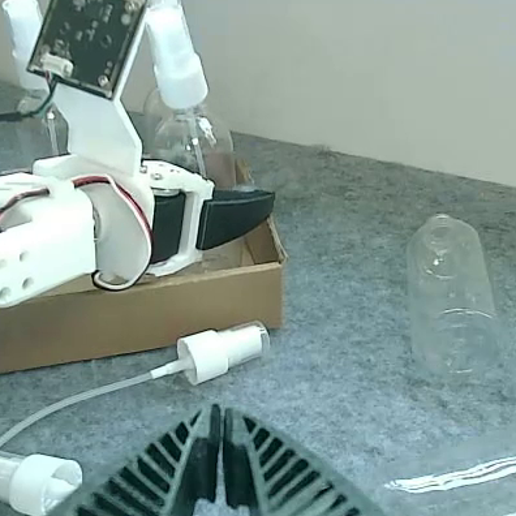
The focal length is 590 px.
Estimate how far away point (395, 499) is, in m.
0.23
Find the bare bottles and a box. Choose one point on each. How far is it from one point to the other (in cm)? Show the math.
Bare bottles: pixel (451, 300), depth ≈ 31.6 cm
Box: pixel (132, 319), depth ≈ 28.0 cm
Difference in the image plane ≈ 16.4 cm
Depth difference = 31.6 − 28.0 = 3.6 cm
Distance = √(difference in the image plane² + depth difference²) = √(16.4² + 3.6²) = 16.8 cm
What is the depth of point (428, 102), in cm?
42.1
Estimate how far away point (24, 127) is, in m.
0.33
